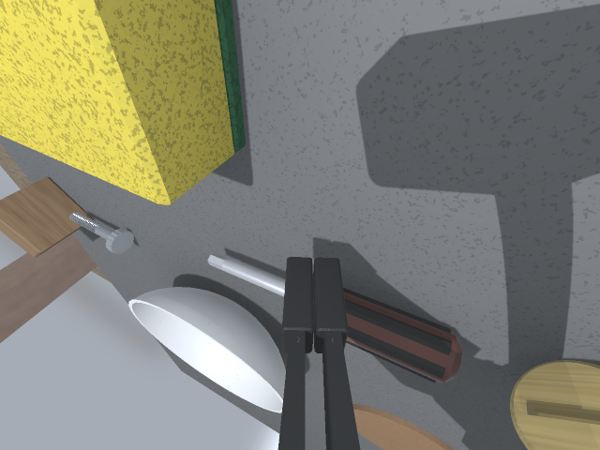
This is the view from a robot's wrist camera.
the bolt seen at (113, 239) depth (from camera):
200 millimetres
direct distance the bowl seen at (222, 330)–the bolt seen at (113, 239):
110 millimetres
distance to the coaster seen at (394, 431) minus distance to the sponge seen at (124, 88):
171 millimetres
